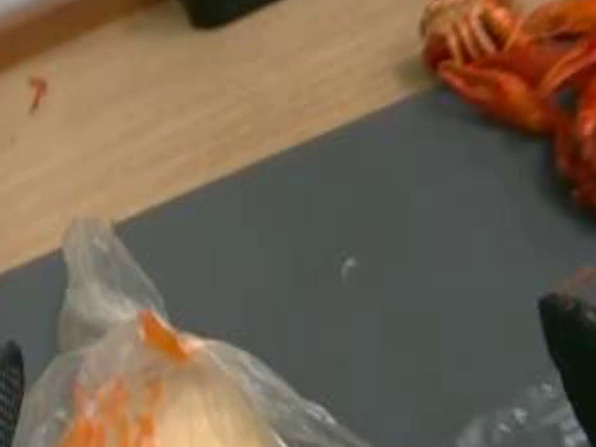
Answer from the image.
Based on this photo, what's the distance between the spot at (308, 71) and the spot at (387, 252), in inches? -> 5.7 inches
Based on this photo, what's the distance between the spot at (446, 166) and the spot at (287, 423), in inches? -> 5.7 inches
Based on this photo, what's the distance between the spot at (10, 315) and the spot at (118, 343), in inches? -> 5.5 inches
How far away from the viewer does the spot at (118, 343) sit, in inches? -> 8.5 inches
